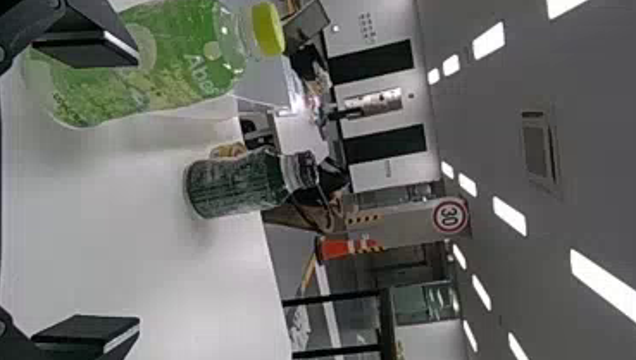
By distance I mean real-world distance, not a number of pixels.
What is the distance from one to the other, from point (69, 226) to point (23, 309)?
56 mm

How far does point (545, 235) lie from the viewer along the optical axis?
4.295 m

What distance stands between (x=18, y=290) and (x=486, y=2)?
592.6 centimetres

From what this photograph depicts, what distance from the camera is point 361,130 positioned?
34.692ft

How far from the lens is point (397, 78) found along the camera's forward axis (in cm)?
1010.4

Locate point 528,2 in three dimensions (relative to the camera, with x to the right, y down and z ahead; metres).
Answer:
(2.139, -1.810, 3.850)

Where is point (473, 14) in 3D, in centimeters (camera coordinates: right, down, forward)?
(231.1, -247.1, 563.8)

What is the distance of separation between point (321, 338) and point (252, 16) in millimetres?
4638

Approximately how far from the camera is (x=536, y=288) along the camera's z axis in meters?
4.855

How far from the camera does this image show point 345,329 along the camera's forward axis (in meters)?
6.407

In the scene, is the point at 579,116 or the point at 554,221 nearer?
the point at 579,116

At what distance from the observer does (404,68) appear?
10.008 metres

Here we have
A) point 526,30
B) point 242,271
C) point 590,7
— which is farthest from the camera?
point 526,30

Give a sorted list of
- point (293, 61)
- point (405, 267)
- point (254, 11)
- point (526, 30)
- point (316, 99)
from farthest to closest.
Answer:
1. point (405, 267)
2. point (526, 30)
3. point (316, 99)
4. point (293, 61)
5. point (254, 11)

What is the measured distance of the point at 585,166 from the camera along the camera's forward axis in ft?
10.698

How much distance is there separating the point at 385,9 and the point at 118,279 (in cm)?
1062.1

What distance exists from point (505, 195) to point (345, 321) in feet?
11.070

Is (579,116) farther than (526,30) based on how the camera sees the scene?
No

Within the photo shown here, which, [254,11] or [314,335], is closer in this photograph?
[254,11]

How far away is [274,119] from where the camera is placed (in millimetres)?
1248

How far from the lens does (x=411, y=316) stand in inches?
444.29

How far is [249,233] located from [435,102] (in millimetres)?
10090

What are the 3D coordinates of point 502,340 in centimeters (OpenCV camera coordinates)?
(343.7, 299.6, 689.8)
